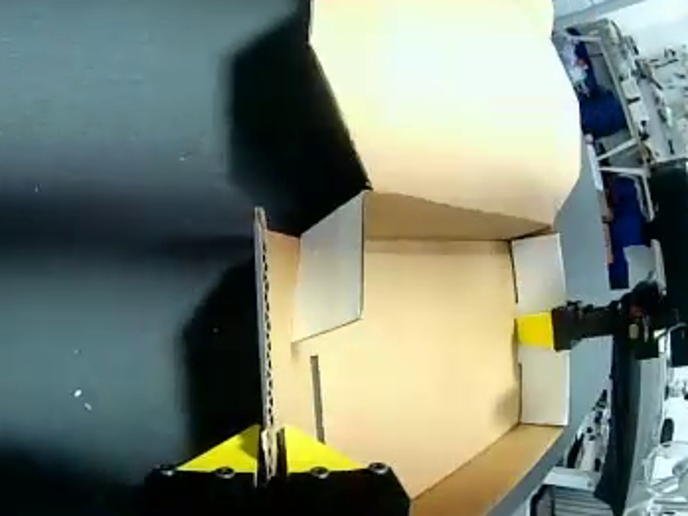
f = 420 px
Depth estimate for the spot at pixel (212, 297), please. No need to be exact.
13 centimeters.

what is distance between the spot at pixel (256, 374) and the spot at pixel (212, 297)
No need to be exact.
3 centimeters.

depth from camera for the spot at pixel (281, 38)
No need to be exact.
17 centimeters.

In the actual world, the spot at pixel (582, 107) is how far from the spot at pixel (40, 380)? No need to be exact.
461 centimeters.

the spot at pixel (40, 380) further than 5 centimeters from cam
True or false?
True.

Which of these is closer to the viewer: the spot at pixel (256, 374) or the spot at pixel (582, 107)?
The spot at pixel (256, 374).

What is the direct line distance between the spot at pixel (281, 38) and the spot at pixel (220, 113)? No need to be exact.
6 centimeters.

